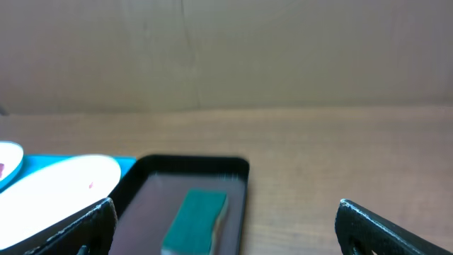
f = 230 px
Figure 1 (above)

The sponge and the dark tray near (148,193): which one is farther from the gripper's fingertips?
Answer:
The dark tray.
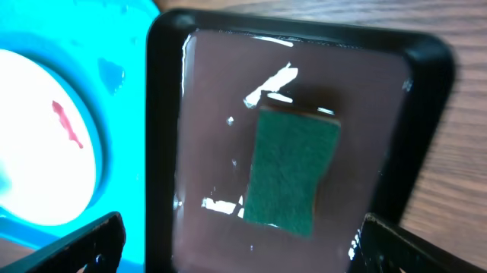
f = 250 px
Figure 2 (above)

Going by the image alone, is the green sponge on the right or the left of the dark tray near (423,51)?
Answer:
Left.
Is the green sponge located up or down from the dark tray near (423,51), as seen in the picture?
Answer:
Down.
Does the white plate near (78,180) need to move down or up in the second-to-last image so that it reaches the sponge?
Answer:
Down.
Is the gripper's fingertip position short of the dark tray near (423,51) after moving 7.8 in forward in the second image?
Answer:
Nope.
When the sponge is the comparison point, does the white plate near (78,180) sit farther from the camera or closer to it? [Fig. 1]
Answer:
Farther.
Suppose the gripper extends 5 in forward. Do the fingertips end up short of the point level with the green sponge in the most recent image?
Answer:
Nope.
